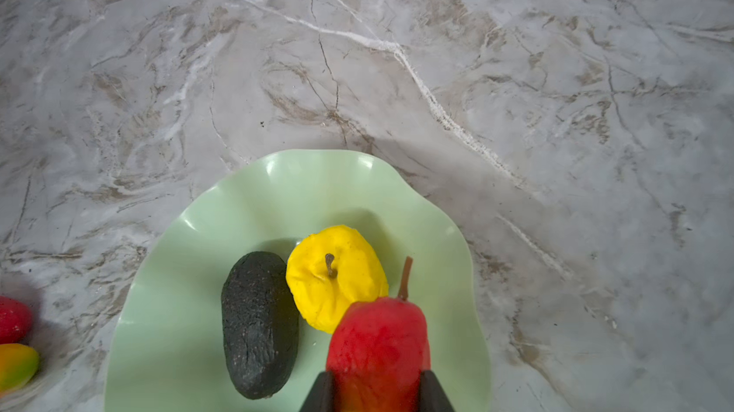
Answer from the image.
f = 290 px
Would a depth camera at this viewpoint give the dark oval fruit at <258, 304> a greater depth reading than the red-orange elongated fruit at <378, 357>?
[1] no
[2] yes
[2] yes
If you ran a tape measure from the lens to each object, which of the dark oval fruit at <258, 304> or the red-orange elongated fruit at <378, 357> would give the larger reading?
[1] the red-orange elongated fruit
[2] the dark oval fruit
[2] the dark oval fruit
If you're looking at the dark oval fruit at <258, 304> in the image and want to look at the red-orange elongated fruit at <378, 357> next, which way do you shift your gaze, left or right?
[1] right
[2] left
[1] right
